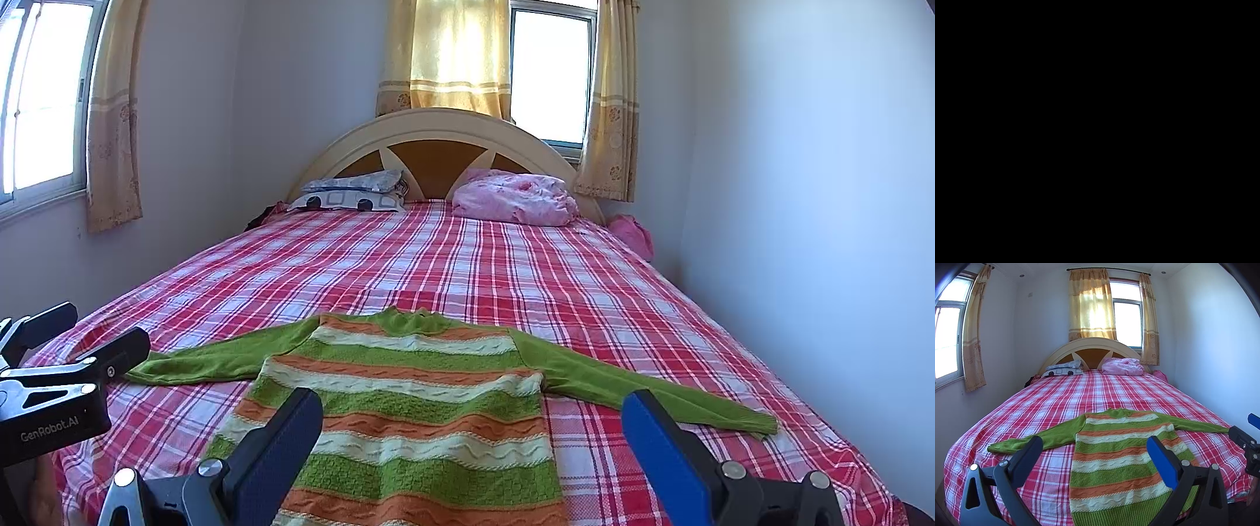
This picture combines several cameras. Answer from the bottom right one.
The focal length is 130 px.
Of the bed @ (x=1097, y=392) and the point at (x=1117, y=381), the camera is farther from the point at (x=1117, y=381).
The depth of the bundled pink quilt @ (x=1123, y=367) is 1.510 m.
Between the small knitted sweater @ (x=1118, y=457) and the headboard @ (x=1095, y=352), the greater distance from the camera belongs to the headboard.
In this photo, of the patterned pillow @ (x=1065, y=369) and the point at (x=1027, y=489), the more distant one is the patterned pillow @ (x=1065, y=369).
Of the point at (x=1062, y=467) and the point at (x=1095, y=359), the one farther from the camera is the point at (x=1095, y=359).
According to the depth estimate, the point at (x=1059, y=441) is 0.394 m from the camera.
